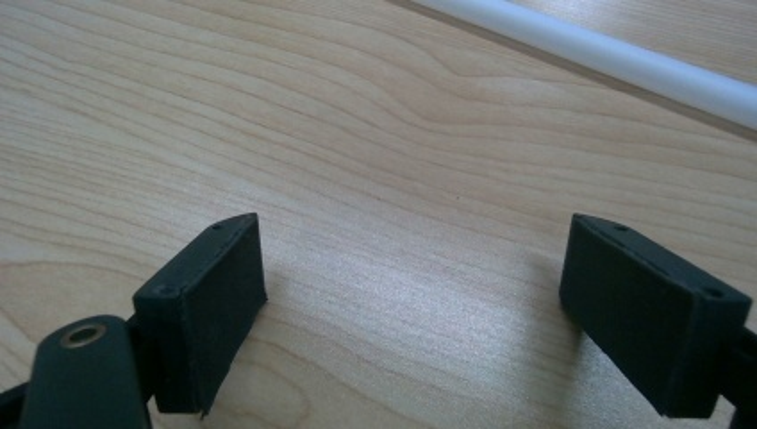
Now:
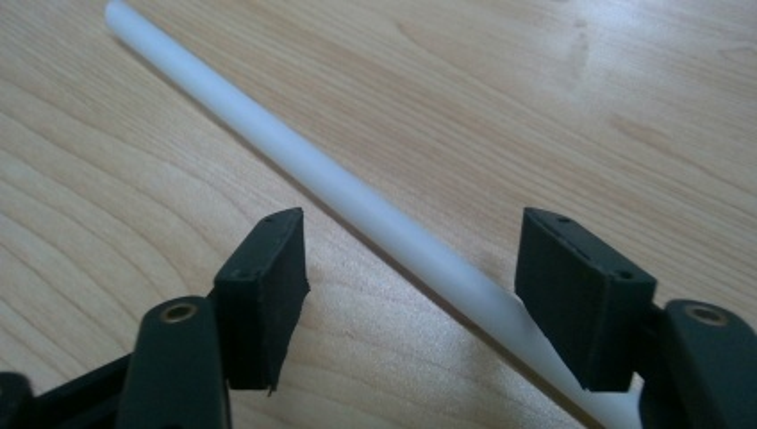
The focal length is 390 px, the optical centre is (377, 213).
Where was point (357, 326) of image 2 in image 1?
[533, 99]
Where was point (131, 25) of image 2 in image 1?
out of view
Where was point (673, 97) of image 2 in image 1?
out of view
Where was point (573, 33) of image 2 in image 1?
out of view
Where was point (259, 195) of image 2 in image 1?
[419, 31]
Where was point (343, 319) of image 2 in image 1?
[520, 96]
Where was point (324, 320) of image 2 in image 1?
[505, 99]
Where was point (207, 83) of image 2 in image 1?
out of view
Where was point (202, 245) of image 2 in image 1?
[386, 65]
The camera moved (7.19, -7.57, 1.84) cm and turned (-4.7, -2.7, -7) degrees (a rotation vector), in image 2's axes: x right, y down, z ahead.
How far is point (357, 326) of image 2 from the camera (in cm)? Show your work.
In image 1: (533, 99)
Lens distortion: small
Corrected for the turn = (533, 99) rotated by (4.7, 2.7, 7) degrees = (575, 83)
Shift in y = 83 - 326 = -243 px
Pixels from centre = 83 - 213 = -130 px
Depth = (focal length * move down - pixels from centre * move ahead) / shift = (390 * (-7.57) - (-130) * 1.84) / (-243) = (-2952.3 - (-239.2)) / (-243) = -2713.1 / (-243) = 11.2 cm
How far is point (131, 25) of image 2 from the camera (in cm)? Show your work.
In image 1: out of view, so can't triangulate
Depth ~ 14.9 cm
